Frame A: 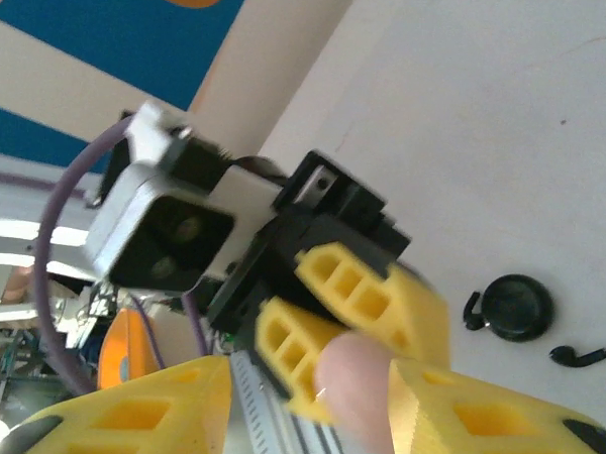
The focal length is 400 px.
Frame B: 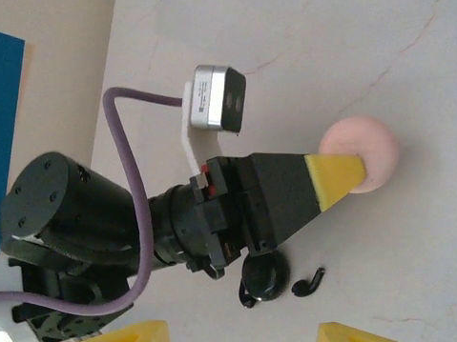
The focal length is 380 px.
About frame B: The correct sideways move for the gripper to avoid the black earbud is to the left.
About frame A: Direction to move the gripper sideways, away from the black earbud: left.
